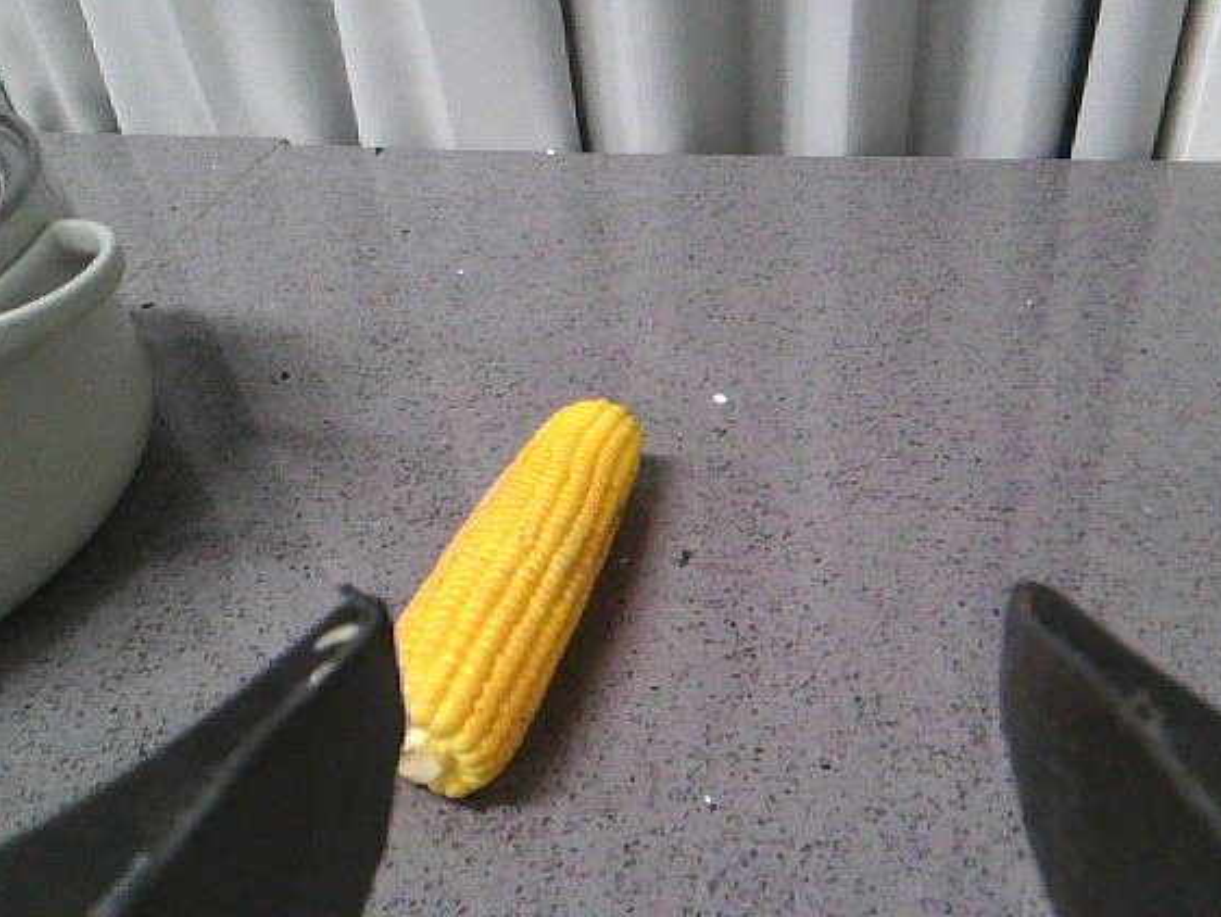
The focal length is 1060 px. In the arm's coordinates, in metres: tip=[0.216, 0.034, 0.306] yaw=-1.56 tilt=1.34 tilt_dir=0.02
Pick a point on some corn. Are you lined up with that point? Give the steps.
Corn: at (483, 633)
Going straight down, the gripper lands: below the picture
Offset right in the picture ≈ -0.072 m
Offset up in the picture ≈ 0.139 m
Picture right, in the arm's axes = (cos(yaw), sin(yaw)) = (cos(-1.56), sin(-1.56)) = (0.011, -1.000)
Picture up, in the arm's axes = (-sin(yaw), cos(yaw)) = (1.000, 0.011)
Move = offset right × picture right + offset up × picture up = -0.072 × (0.011, -1.000) + 0.139 × (1.000, 0.011) = (0.138, 0.074) m
Goal = tip + move = (0.216, 0.034) + (0.138, 0.074) = (0.354, 0.108) m
Length of the move = √(0.138² + 0.074²) = 0.157 m
Lined up (within 0.02 m)? 0.157 ≥ 0.02, so no
